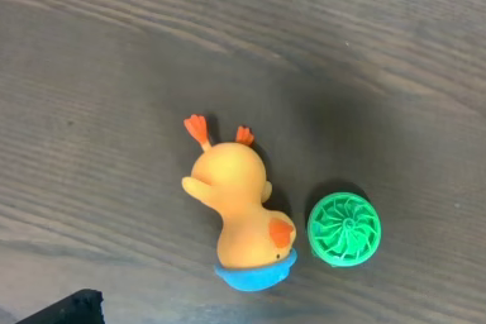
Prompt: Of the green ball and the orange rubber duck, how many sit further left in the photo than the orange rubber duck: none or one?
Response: none

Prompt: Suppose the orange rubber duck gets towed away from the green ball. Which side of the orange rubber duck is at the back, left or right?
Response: right

